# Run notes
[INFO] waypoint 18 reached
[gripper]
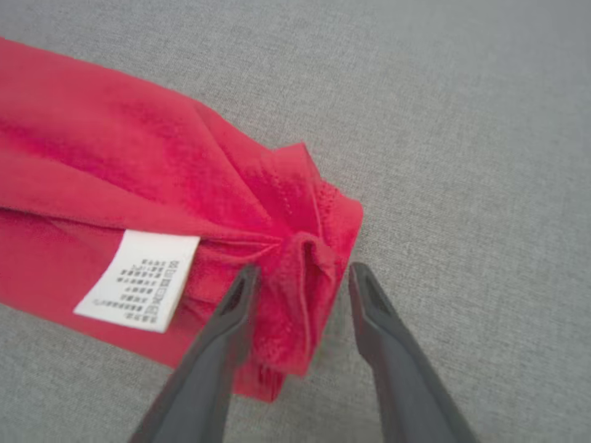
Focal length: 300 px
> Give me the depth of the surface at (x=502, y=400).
Approx. 0.108 metres
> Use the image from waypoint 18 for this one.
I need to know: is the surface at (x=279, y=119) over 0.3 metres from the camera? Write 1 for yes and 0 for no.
0
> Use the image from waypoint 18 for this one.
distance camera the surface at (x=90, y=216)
Approx. 0.113 metres
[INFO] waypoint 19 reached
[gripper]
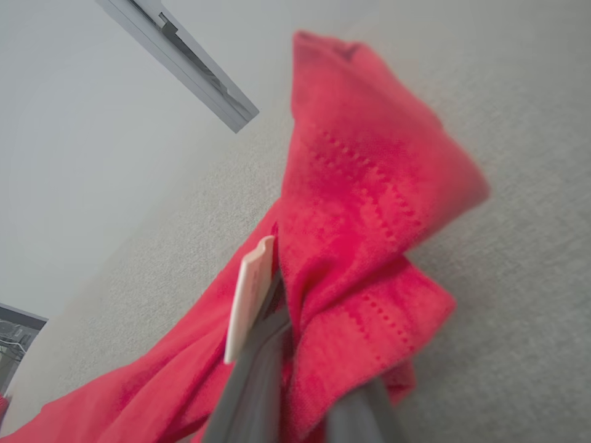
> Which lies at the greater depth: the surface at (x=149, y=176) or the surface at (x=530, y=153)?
The surface at (x=149, y=176)
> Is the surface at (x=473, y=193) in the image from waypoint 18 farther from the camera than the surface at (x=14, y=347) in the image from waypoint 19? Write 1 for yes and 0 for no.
0
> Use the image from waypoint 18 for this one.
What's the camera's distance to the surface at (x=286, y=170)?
Approx. 0.113 metres
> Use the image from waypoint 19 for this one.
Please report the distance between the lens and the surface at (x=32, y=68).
Approx. 0.524 metres
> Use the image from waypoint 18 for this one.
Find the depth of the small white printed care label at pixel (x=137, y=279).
Approx. 0.093 metres
